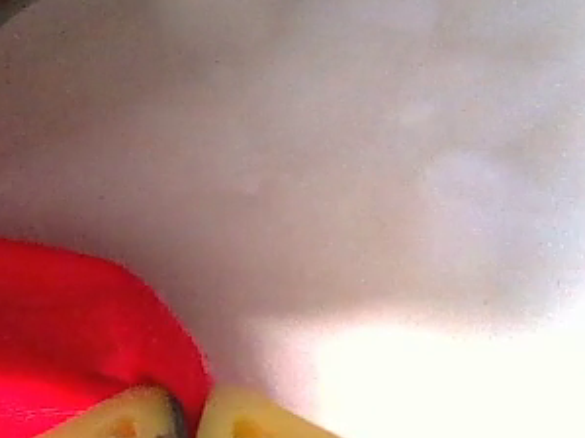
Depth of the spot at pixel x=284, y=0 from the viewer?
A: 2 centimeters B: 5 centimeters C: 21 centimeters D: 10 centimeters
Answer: D
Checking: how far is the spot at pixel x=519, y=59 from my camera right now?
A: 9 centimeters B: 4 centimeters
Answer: A
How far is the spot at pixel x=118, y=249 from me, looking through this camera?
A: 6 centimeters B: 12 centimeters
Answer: B
